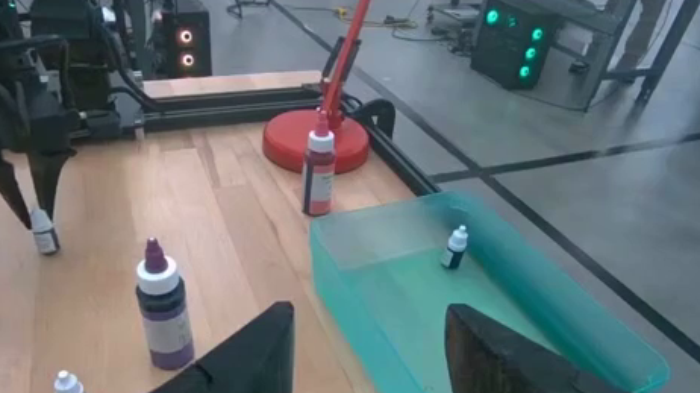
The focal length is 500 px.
Query: The purple-capped bottle seen at column 162, row 302 vs. the translucent teal tray seen at column 388, row 290: which is farther from the gripper fingertips?
Result: The translucent teal tray
Query: How far should the small whitish bottle seen at column 455, row 249 move left/right, up/down and forward/back, in the camera's frame, to reach where the translucent teal tray seen at column 388, row 290 is?
Result: Left by 70 millimeters; down by 40 millimeters; back by 16 millimeters
